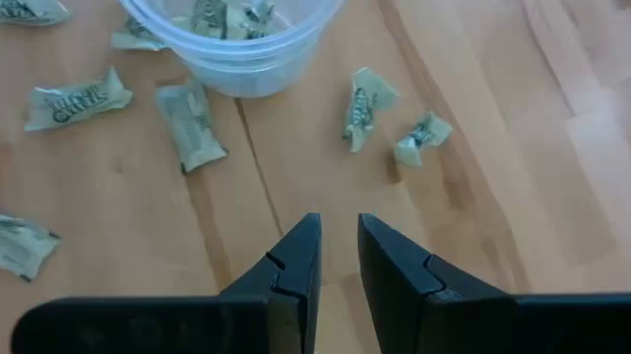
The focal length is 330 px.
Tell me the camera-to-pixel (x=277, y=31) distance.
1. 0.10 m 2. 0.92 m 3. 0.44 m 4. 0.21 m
4.
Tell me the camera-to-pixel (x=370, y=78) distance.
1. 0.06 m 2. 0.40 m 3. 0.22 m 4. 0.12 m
3.
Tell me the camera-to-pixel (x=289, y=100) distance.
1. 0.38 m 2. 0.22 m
2.
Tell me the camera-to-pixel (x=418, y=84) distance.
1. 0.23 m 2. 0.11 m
1.
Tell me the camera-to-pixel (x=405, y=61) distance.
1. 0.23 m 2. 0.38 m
1.
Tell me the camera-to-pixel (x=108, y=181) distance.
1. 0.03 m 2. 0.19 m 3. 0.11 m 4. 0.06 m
2.
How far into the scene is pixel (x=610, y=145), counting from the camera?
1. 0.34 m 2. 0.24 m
2.
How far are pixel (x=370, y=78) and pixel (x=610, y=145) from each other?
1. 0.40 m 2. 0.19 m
2.
